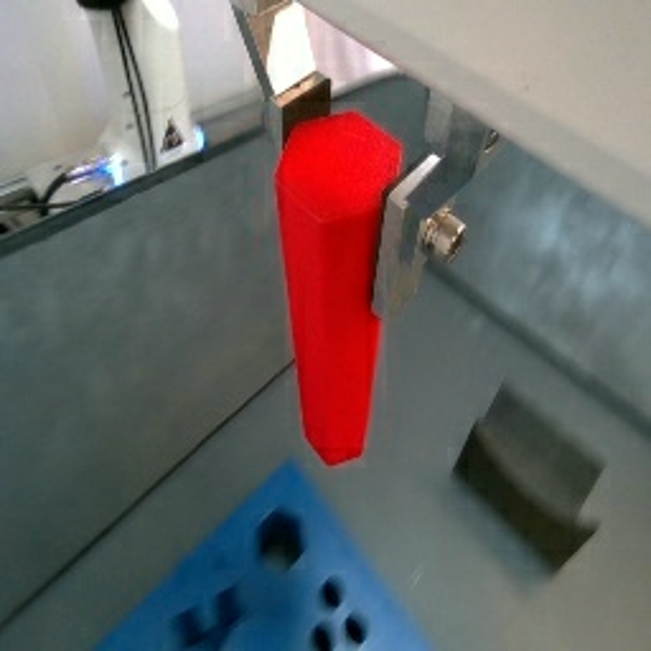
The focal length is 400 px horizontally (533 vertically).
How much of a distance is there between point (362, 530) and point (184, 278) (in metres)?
0.28

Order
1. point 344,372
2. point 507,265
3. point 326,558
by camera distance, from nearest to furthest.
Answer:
point 344,372 → point 326,558 → point 507,265

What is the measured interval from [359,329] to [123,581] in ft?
1.11

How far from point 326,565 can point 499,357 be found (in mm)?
350

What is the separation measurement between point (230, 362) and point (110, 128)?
1.168 ft

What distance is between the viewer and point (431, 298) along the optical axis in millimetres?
610

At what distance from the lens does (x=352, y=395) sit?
173 millimetres

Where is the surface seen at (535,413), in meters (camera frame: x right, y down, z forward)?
(0.253, 0.074, 0.460)

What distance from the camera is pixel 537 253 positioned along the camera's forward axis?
0.58 m

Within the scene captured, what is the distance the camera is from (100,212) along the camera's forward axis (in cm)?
39.0

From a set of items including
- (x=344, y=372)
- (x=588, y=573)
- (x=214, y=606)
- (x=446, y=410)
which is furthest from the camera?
(x=446, y=410)

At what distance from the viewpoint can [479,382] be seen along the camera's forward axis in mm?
525

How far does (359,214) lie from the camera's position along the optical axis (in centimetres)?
11.1

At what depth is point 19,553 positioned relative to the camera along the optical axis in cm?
34.1

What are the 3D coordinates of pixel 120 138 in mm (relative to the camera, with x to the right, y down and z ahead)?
(-286, -207, 573)

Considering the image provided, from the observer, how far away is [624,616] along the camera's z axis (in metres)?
0.38

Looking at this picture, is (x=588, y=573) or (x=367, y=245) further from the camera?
(x=588, y=573)

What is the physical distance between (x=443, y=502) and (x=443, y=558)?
4.7 cm

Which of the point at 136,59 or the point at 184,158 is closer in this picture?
the point at 184,158

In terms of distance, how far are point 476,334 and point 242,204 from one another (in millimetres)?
355

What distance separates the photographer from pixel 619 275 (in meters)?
0.53

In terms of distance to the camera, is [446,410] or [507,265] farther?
[507,265]

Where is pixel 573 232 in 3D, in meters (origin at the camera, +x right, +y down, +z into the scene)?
(0.363, -0.102, 0.560)
